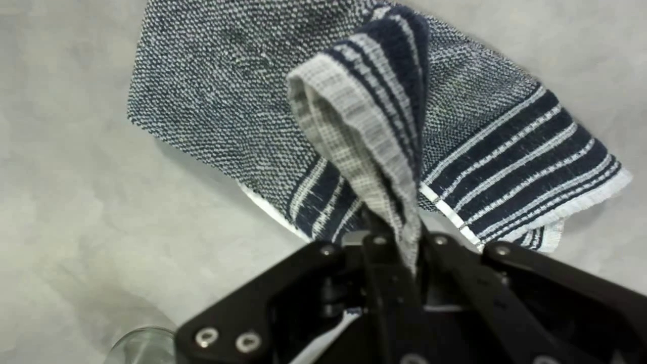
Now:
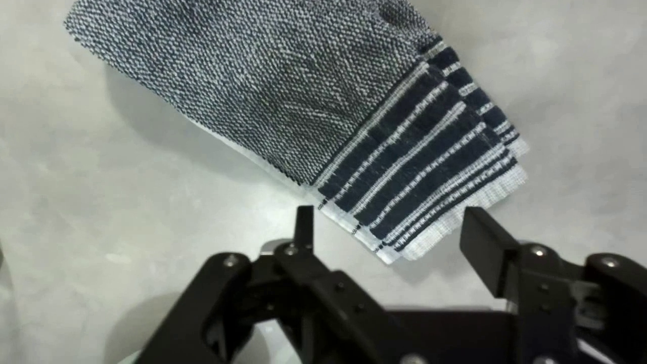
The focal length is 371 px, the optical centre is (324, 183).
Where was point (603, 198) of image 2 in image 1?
out of view
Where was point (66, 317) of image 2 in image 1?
out of view
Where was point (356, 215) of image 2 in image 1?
hidden
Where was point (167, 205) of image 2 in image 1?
hidden
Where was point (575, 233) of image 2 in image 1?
out of view
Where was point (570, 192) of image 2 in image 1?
out of view
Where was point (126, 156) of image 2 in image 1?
[272, 247]
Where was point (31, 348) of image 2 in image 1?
out of view
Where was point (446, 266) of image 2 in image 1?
hidden
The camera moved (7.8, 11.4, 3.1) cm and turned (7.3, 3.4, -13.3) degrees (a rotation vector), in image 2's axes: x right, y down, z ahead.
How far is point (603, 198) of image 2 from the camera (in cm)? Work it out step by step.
Match in image 1: out of view, so can't triangulate
Estimated depth ≈ 34.7 cm
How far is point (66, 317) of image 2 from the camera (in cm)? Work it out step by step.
Match in image 1: out of view, so can't triangulate
Estimated depth ≈ 34.8 cm
